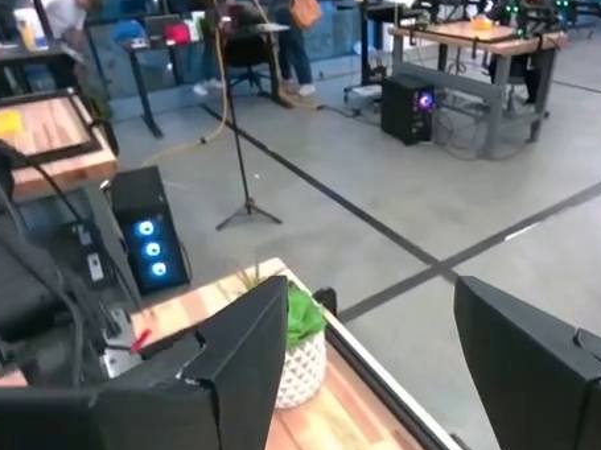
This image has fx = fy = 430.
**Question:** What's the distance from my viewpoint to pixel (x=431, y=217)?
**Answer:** It's roughly 2.70 meters from the lens.

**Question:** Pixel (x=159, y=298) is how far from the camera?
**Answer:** Close to 2.20 meters.

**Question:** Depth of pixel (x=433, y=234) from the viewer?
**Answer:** Approximately 2.54 meters.

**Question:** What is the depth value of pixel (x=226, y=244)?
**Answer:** I'd say 2.65 meters.

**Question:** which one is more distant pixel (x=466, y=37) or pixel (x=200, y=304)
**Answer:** Pixel (x=466, y=37), it's more distant.

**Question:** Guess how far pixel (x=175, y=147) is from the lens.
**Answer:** About 4.09 meters.

